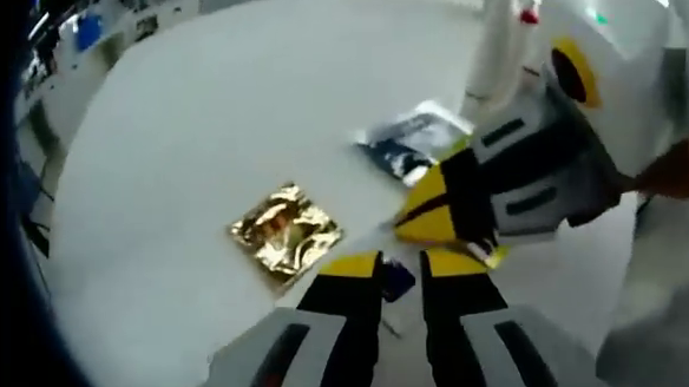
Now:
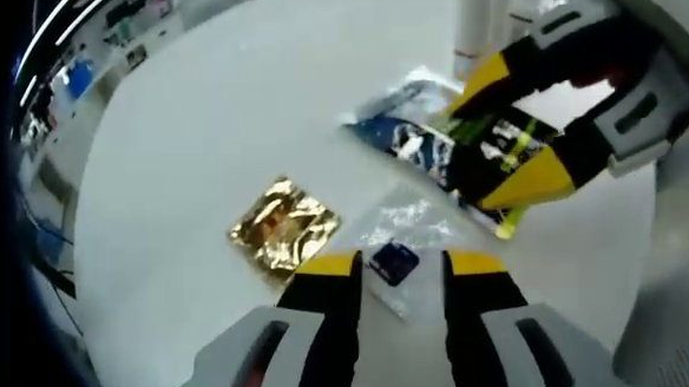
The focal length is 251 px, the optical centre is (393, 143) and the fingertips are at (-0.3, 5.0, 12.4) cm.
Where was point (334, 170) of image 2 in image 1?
[341, 185]
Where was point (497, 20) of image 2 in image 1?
[510, 70]
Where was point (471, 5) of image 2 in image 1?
[488, 52]
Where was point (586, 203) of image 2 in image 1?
[569, 244]
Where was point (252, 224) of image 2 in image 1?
[254, 223]
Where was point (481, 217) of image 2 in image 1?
[474, 248]
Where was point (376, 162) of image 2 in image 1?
[382, 184]
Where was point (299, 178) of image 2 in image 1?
[306, 187]
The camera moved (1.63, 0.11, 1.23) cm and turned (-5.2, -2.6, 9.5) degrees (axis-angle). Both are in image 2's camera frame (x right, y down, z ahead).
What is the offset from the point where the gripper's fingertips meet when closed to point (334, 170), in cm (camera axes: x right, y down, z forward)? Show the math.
Same point in image 1: (341, 185)
Lens distortion: small
Corrected for the turn = (341, 185) rotated by (5.2, 2.6, -9.5) degrees = (359, 169)
Parallax in x = 359 - 334 = 25 px
Pixels from centre = 359 - 393 = -34 px
Depth = (focal length × move right - pixels from centre × move ahead) / parallax = (251 × 1.63 - (-34) × 1.23) / 25 = (409.13 - (-41.82)) / 25 = 450.95 / 25 = 18.0 cm
Right of the camera = (x - centre x) × depth / focal length = (334 - 393) × 18.0 / 251 = -4.2 cm
Down from the camera = (y - centre y) × depth / focal length = (170 - 143) × 18.0 / 251 = 1.9 cm
From the fingertips = (right, down, depth) - fingertips = (-4.2, 1.9, 18.0) - (-0.3, 5.0, 12.4) = (-3.9, -3.1, 5.6) cm
Would the fingertips close on that exact spot? no
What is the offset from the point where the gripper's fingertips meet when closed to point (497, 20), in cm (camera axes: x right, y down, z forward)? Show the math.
Same point in image 1: (510, 70)
Lens distortion: too large to triangulate
Depth ≈ 19.2 cm
Right of the camera ≈ 9.3 cm
Down from the camera ≈ -11.1 cm
From the fingertips = (right, down, depth) - fingertips = (9.3, -11.1, 19.2) - (-0.3, 5.0, 12.4) = (9.6, -16.1, 6.8) cm
Would the fingertips close on that exact spot? no
